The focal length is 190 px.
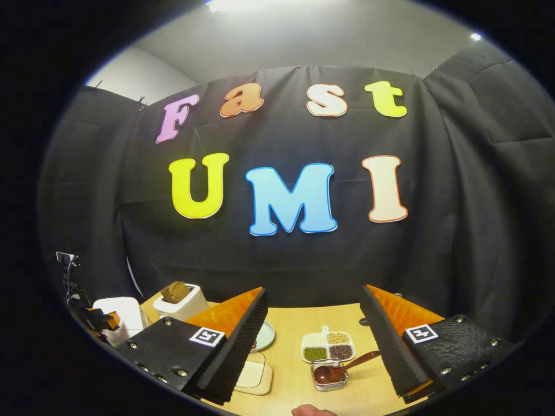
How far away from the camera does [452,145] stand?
0.54 m

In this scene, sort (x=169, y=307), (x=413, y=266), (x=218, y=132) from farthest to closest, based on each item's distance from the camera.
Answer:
(x=218, y=132) > (x=413, y=266) > (x=169, y=307)

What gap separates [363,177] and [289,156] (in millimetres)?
317

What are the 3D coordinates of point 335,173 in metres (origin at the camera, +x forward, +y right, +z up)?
(0.698, 0.224, 0.159)

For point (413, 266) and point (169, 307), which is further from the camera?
point (413, 266)

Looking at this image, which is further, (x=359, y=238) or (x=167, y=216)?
(x=167, y=216)

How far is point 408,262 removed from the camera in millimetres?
626

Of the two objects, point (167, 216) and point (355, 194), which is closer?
point (355, 194)

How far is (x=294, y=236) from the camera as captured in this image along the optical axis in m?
0.71

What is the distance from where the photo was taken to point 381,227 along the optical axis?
656 millimetres

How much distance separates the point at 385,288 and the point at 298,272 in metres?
0.40

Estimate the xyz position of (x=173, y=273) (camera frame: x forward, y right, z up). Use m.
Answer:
(0.795, -0.552, -0.367)

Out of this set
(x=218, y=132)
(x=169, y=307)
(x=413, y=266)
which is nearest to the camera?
(x=169, y=307)

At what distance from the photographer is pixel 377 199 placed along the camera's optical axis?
663 millimetres

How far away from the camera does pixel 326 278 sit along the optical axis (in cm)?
68.6

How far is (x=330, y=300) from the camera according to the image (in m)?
0.68

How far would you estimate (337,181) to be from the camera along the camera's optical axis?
69.5 centimetres

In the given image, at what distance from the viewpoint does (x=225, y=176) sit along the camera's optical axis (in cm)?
76.2

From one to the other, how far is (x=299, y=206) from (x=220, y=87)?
87.0 cm

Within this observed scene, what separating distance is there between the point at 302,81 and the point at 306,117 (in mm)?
286

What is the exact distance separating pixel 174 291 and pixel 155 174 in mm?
647

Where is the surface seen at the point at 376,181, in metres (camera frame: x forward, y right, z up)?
(0.667, 0.394, 0.125)

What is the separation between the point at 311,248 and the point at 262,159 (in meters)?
0.45
